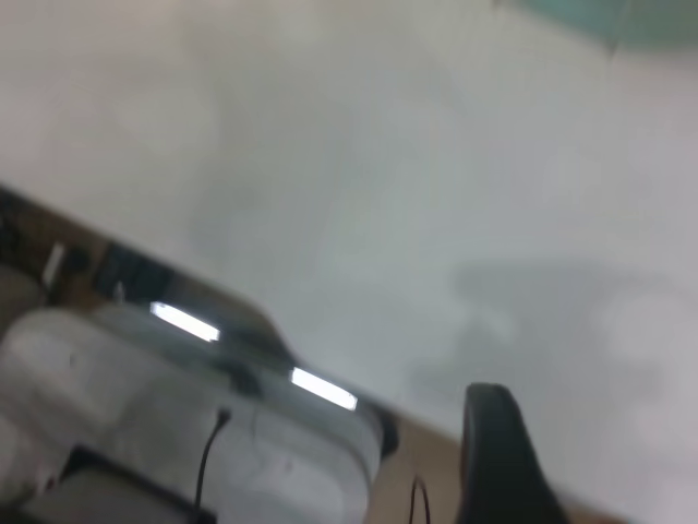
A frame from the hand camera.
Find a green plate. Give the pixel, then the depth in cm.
(623, 16), 45 cm
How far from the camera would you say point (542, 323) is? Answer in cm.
45 cm.
